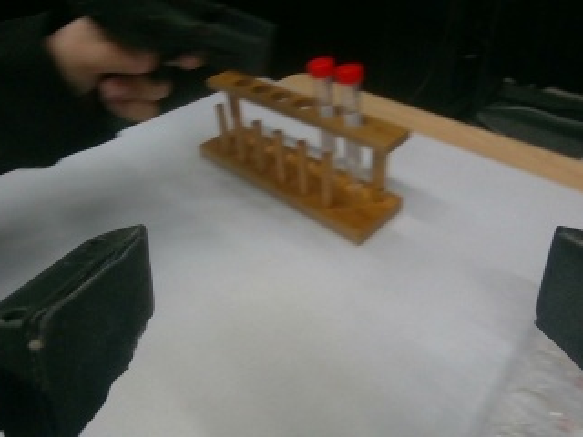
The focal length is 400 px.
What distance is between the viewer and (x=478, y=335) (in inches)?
10.64

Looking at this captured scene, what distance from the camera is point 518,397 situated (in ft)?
0.770

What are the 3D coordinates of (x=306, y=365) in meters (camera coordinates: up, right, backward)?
(-0.098, 0.011, -0.264)

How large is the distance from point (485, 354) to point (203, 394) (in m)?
0.187

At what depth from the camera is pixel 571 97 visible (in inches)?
73.62

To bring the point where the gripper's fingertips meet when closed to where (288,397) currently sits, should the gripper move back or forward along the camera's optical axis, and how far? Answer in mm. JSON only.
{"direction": "forward", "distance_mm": 135}

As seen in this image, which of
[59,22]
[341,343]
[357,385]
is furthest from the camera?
[59,22]

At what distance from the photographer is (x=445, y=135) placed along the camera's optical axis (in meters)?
0.521

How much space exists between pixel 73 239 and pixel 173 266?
11.4 centimetres

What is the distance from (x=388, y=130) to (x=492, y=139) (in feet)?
0.845

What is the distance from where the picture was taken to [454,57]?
146.2 centimetres

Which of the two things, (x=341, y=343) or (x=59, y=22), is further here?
(x=59, y=22)

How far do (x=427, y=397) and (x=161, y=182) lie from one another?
343 mm

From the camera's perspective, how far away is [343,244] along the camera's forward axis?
13.74 inches

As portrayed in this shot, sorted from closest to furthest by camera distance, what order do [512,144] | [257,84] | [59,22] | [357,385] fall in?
1. [357,385]
2. [59,22]
3. [257,84]
4. [512,144]

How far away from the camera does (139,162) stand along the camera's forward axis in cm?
48.2

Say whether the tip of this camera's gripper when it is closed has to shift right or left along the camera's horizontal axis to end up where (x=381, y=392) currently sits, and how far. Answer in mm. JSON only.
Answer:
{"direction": "right", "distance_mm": 44}

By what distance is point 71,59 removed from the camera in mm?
284

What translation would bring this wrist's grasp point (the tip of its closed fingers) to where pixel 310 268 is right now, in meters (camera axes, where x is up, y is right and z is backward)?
(-0.035, 0.004, -0.218)

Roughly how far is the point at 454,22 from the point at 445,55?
4.82 inches

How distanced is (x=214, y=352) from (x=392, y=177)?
0.258m

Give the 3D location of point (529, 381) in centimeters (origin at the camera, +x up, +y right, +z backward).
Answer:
(-10.2, 14.9, -24.2)

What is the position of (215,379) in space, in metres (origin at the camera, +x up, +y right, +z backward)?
(-0.106, -0.049, -0.260)

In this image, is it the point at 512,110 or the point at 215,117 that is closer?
the point at 215,117

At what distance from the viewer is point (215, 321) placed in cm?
29.7

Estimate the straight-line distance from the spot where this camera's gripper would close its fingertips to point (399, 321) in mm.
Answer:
197

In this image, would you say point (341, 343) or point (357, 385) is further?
point (341, 343)
